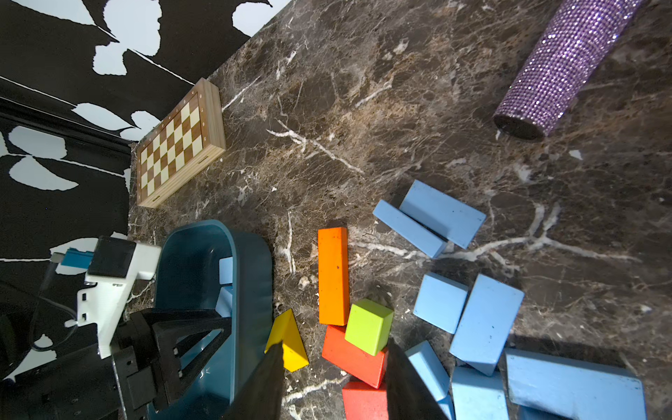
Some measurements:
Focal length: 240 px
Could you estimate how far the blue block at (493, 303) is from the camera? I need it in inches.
6.6 in or so.
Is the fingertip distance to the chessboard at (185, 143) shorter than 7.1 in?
No.
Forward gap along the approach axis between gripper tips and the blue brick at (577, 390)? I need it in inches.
Around 0.8 in forward.
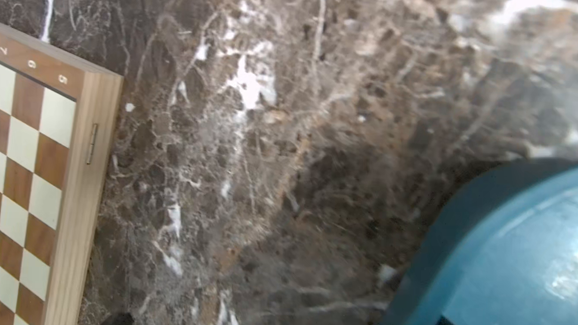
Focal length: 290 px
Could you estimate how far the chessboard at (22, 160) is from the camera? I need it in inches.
7.1 in or so.
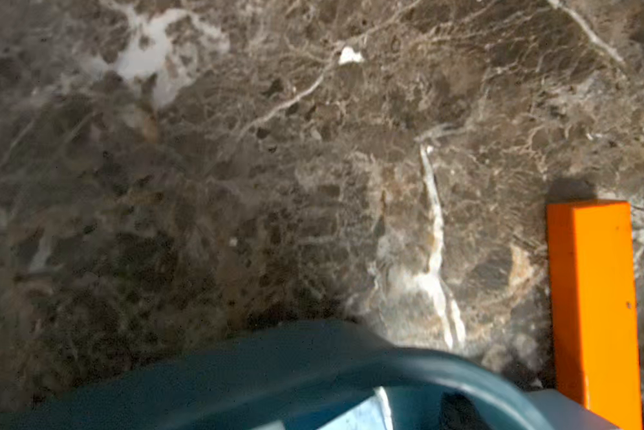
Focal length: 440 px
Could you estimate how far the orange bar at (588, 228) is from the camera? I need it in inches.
6.5 in or so.
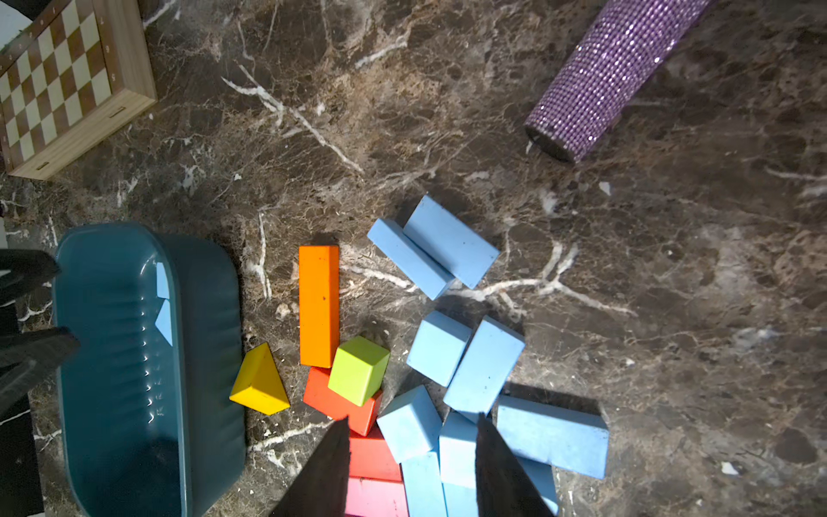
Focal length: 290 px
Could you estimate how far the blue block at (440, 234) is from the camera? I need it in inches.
7.5 in or so.
